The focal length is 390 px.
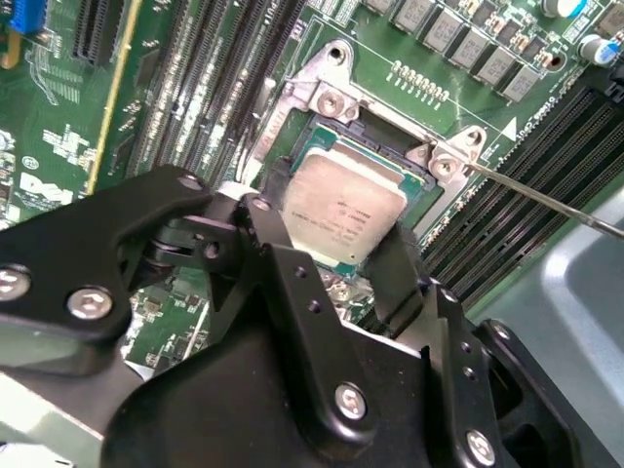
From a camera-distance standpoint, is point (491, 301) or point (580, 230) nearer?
point (580, 230)

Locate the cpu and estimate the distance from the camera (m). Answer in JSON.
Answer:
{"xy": [341, 215], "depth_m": 0.146}

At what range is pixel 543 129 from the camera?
0.438ft

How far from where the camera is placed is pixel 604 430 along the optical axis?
0.121 metres

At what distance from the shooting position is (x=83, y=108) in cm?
13.3

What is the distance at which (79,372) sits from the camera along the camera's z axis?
0.199 feet

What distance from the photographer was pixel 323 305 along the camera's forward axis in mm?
83

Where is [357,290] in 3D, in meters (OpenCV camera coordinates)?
(0.021, 0.026, 0.173)

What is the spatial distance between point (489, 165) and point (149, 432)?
0.446 feet

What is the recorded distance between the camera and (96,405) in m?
0.059

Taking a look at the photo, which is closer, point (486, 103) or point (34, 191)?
point (486, 103)

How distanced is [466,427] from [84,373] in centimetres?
6.8

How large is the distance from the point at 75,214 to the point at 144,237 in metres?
0.018

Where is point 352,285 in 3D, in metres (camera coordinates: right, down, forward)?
(0.018, 0.024, 0.171)

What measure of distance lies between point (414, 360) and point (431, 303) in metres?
0.027

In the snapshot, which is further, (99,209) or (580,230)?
(580,230)

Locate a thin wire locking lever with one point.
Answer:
(546,202)

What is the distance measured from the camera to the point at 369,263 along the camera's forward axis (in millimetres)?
160

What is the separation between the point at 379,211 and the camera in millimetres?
145
